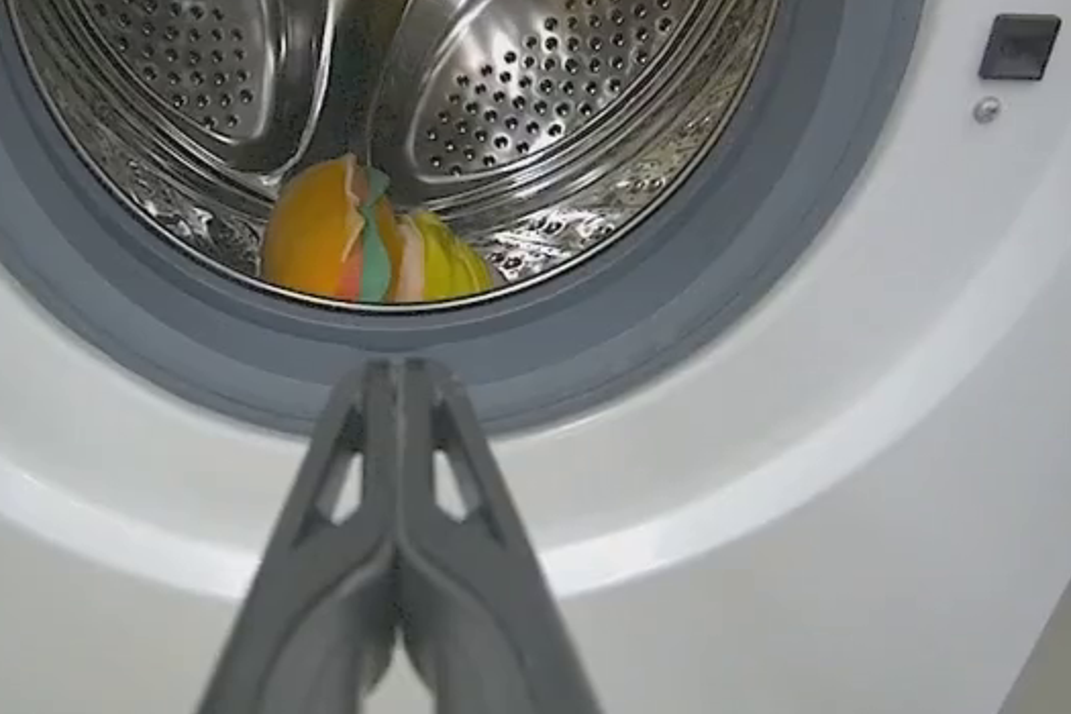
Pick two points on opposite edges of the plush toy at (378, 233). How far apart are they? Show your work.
Actual size ≈ 11.6 cm
Edges: (275, 216), (472, 249)
Size in the image = √((472 - 275)² + (249 - 216)²) = 200 px
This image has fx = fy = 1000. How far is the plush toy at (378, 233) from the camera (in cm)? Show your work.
Depth = focal length × actual size / size in the image = 1000 × 11.6 / 200 = 58.0 cm
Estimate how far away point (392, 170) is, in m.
0.788
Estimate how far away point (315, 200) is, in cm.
57.1
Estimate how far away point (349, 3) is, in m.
0.718
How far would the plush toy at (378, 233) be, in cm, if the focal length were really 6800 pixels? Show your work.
Depth = focal length × actual size / size in the image = 6800 × 11.6 / 200 = 394.4 cm
